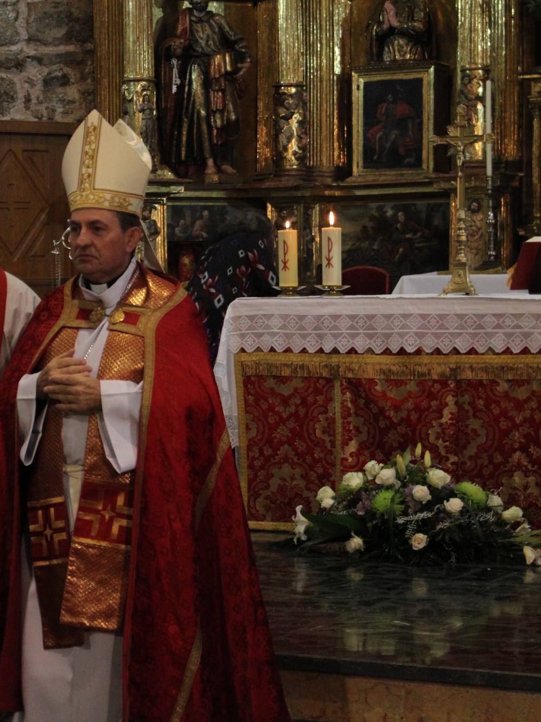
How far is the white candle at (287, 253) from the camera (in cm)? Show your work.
Edges: (289, 226), (289, 287)
True size ≈ 25.5 cm
Apparent size = 287 - 226 = 61 px
Focal length ≈ 1390 px
Depth = focal length * true size / apparent size = 1390 * 25.5 / 61 = 581.1 cm
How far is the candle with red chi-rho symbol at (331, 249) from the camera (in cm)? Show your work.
Edges: (331, 210), (332, 288)
True size ≈ 31.6 cm
Apparent size = sqrt((332 - 331)^2 + (288 - 210)^2) = 78 px
Depth = focal length * true size / apparent size = 1390 * 31.6 / 78 = 563.1 cm
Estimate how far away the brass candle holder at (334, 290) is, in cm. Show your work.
Edges: (314, 286), (349, 287)
True size ≈ 14.8 cm
Apparent size = sqrt((349 - 314)^2 + (287 - 286)^2) = 35 px
Depth = focal length * true size / apparent size = 1390 * 14.8 / 35 = 587.8 cm
